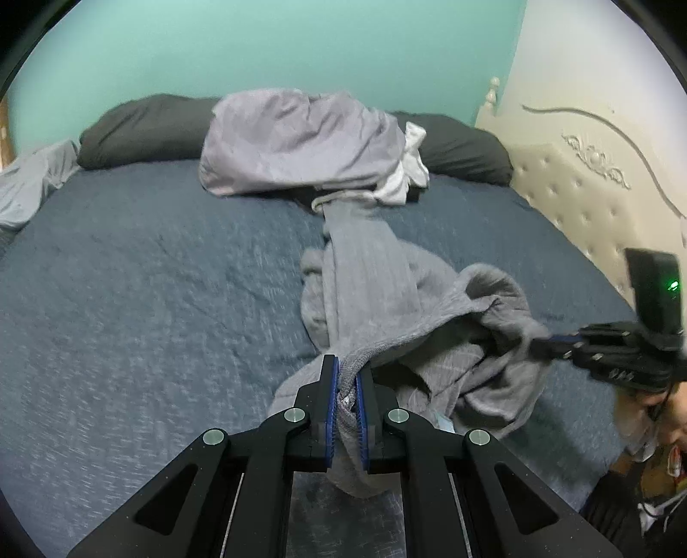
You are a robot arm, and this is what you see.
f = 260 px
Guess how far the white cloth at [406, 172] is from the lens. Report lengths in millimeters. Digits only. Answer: 723
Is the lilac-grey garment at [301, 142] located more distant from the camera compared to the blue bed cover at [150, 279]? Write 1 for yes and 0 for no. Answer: 1
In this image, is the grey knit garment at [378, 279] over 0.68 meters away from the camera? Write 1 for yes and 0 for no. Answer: 0
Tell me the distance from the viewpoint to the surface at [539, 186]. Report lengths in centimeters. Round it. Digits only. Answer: 88
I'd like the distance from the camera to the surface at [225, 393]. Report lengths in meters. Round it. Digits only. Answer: 0.26
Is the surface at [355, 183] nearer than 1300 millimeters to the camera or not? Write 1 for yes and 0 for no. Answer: 1
